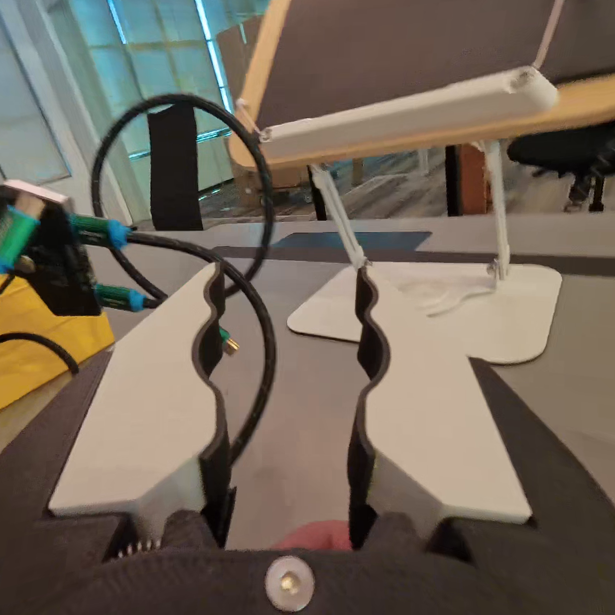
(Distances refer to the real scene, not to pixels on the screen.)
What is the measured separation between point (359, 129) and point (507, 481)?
10.85 inches

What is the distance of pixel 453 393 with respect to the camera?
84 mm

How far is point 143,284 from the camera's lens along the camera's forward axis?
26.6 centimetres

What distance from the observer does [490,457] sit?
2.81 inches

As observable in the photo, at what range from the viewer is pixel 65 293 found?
0.259 m

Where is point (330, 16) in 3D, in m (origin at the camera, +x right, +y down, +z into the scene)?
(0.020, -0.262, 0.363)

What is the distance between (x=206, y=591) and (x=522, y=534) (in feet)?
0.149

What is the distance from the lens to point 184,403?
0.078 metres

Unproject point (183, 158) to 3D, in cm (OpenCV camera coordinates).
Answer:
(-39.9, -47.7, 126.5)

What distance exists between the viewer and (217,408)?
78 millimetres

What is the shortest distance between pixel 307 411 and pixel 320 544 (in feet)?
0.328

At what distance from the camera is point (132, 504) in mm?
61

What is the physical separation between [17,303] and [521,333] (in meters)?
0.440

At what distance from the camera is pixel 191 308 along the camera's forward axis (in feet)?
0.347

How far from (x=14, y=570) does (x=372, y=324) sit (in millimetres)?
82

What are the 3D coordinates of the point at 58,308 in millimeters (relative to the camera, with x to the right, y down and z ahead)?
(-172, 1, 268)

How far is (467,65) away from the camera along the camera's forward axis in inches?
10.57
